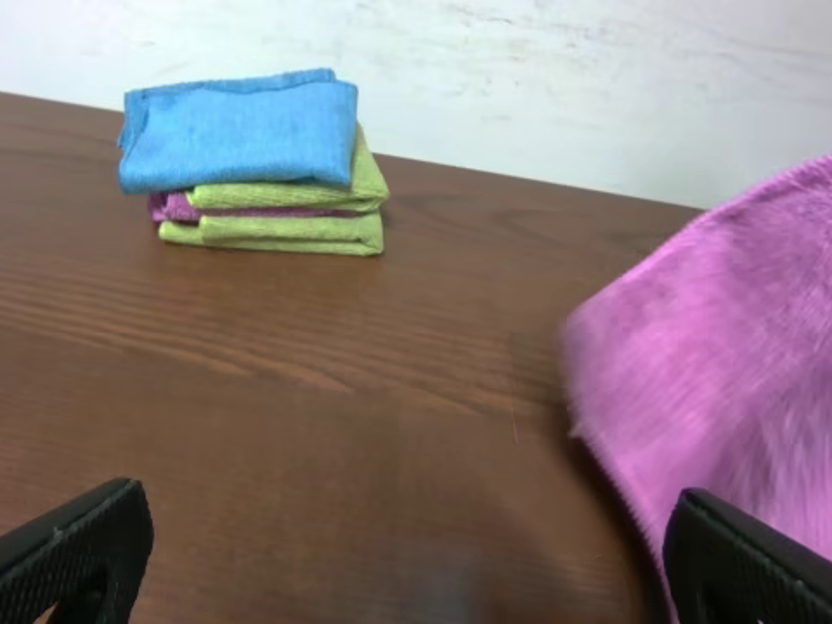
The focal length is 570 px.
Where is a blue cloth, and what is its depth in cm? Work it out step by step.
Pixel: (255, 129)
Edges: (120, 135), (355, 126)
Size in the image = √((355 − 120)² + (135 − 126)²) = 235 px
Actual size ≈ 17.2 cm
Distance from the camera = focal length × actual size ÷ size in the image = 570 × 17.2 ÷ 235 = 41.7 cm
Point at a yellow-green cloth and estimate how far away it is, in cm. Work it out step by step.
Pixel: (321, 234)
Edges: (164, 240), (382, 233)
Size in the image = √((382 − 164)² + (240 − 233)²) = 218 px
Actual size ≈ 16.2 cm
Distance from the camera = focal length × actual size ÷ size in the image = 570 × 16.2 ÷ 218 = 42.4 cm
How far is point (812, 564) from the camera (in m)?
0.07
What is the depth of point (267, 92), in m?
0.44
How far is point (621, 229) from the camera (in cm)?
54.1
